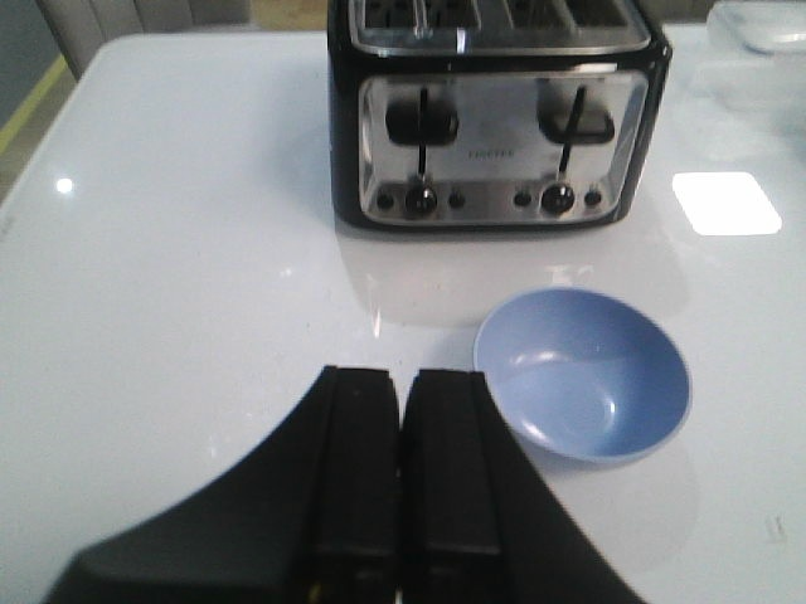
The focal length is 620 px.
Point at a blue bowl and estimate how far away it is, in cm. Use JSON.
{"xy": [588, 380], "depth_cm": 43.9}
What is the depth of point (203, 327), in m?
0.48
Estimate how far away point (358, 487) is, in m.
0.08
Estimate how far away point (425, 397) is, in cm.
10.6
